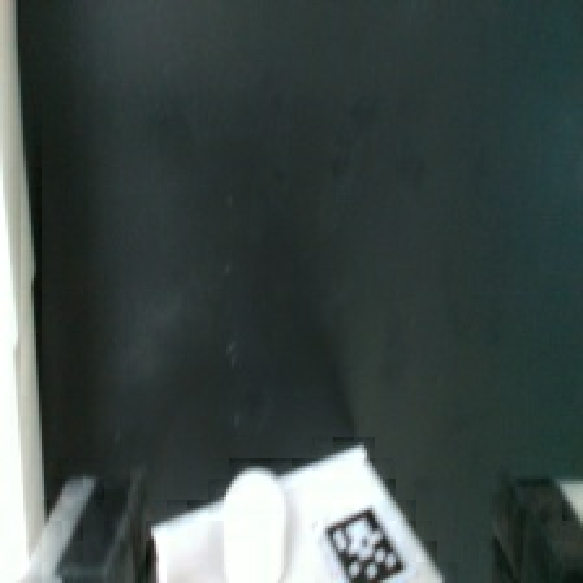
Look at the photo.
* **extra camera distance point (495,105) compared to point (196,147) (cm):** 4.8
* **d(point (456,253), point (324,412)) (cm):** 6.9
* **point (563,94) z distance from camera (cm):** 18.7
